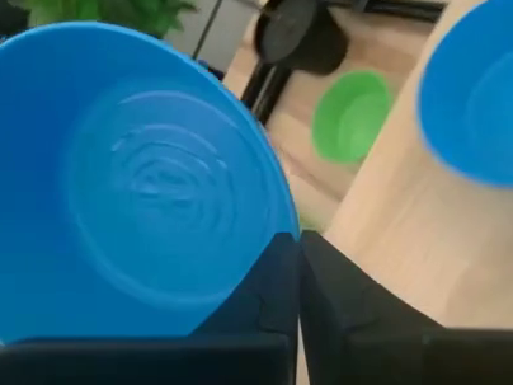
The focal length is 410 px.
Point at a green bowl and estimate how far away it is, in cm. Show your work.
Pixel: (353, 107)
Edge pixels: (328, 160), (372, 71)
Apparent span = √((372 - 328)² + (160 - 71)²) = 99 px
Physical span ≈ 11.9 cm
Depth = focal length · physical span / apparent span = 410 · 11.9 / 99 = 49.3 cm
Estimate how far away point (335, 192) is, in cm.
54.7
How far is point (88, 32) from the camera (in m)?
0.113
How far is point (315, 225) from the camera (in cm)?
56.1
